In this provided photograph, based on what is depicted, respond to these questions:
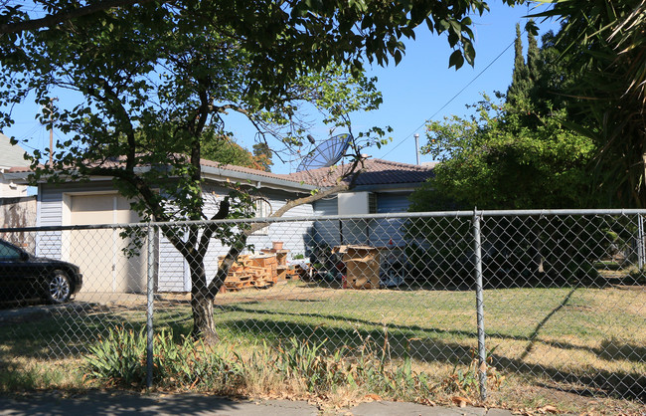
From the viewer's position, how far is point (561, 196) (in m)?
13.1

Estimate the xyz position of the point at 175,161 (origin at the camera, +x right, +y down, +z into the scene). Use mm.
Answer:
(-1913, -599, 7164)

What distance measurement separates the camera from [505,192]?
44.6 ft

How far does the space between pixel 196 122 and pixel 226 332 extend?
334 cm

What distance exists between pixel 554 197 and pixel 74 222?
12084mm

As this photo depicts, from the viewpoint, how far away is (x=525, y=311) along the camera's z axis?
974cm

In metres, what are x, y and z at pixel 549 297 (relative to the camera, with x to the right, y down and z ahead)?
(4.66, 1.83, 11.38)

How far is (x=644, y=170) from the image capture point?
495 centimetres

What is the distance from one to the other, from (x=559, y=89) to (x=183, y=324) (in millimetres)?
13842

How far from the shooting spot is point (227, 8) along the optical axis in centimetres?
658

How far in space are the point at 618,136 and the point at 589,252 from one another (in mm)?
9587

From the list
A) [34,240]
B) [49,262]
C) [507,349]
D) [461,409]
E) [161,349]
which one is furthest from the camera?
[34,240]

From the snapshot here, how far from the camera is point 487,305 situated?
35.0ft

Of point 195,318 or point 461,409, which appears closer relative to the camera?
point 461,409

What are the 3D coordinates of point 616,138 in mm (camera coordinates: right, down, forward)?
(2705, -636, 5090)

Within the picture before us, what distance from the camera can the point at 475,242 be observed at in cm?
468

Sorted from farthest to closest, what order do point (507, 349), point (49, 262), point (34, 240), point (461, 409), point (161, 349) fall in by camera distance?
point (34, 240)
point (49, 262)
point (507, 349)
point (161, 349)
point (461, 409)

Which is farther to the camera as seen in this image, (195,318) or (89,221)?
(89,221)

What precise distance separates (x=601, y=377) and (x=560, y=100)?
1260 centimetres

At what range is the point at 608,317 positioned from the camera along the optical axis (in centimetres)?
895

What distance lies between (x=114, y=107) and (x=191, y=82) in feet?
4.42

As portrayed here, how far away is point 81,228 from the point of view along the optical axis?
5.91 metres
